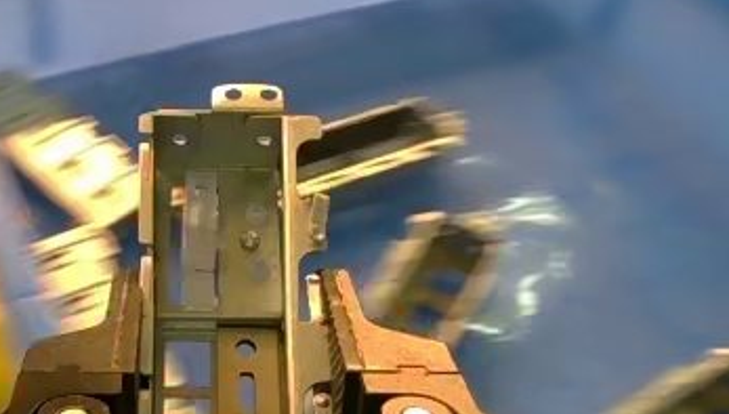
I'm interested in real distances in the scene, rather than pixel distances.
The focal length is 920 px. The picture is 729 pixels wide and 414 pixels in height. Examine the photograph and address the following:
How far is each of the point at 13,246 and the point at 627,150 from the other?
304mm

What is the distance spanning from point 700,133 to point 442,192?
142mm

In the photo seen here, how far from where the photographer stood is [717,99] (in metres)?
0.48

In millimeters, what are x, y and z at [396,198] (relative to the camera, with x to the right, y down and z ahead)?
(12, -3, 417)

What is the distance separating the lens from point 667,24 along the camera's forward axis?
1.635 feet

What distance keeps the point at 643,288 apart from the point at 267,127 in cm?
28.0

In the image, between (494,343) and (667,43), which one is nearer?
(494,343)

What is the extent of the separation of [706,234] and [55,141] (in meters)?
0.29

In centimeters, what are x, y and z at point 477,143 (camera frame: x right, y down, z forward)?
(5.0, -2.8, 45.3)

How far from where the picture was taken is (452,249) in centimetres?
36.2

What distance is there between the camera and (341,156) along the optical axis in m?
0.41

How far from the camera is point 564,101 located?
0.49 m

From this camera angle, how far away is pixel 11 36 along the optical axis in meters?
0.41

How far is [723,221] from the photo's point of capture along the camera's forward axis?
44.2 cm

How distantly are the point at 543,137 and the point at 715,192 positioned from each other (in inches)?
3.11

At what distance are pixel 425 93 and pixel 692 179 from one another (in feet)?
0.42

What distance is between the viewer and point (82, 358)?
117mm

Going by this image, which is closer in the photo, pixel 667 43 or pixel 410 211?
pixel 410 211

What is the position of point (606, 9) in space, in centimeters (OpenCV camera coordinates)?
(12.2, -10.1, 52.2)

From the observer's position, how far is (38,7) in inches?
16.19
